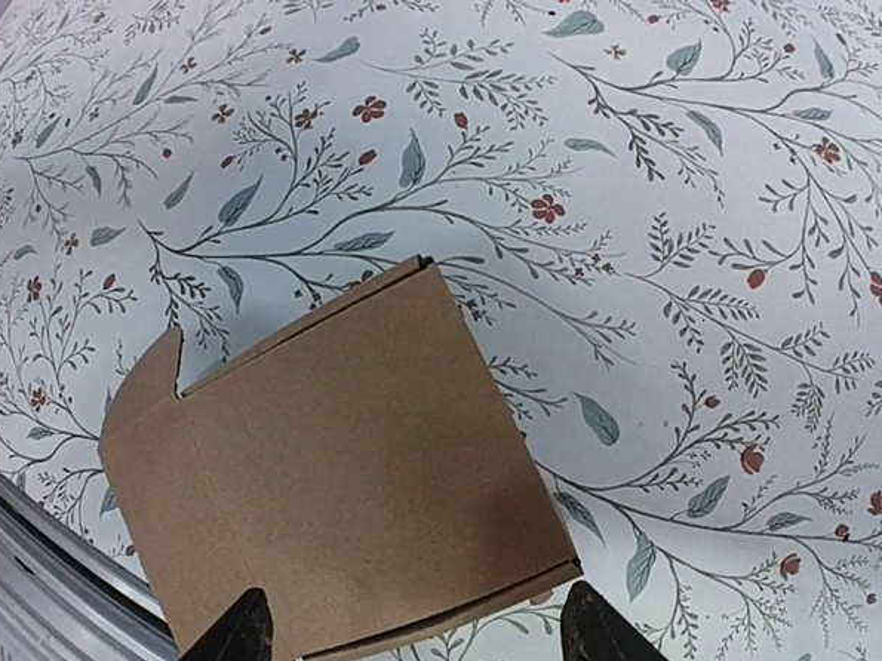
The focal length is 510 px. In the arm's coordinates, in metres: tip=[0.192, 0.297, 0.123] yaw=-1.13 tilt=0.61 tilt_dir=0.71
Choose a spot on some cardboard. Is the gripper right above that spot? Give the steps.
Cardboard: at (346, 473)
Spot straight below the gripper: (447, 552)
Error right in the picture ≈ -0.031 m
Error up in the picture ≈ 0.025 m
Picture right, in the arm's axes = (cos(yaw), sin(yaw)) = (cos(-1.13), sin(-1.13)) = (0.427, -0.904)
Picture up, in the arm's axes = (-sin(yaw), cos(yaw)) = (0.904, 0.427)
Move = error right · picture right + error up · picture up = -0.031 · (0.427, -0.904) + 0.025 · (0.904, 0.427) = (0.009, 0.039) m
New position = tip + move = (0.192, 0.297) + (0.009, 0.039) = (0.201, 0.336) m
Length of the move = √(0.009² + 0.039²) = 0.040 m
Lined up (within 0.02 m)? 0.040 ≥ 0.02, so no
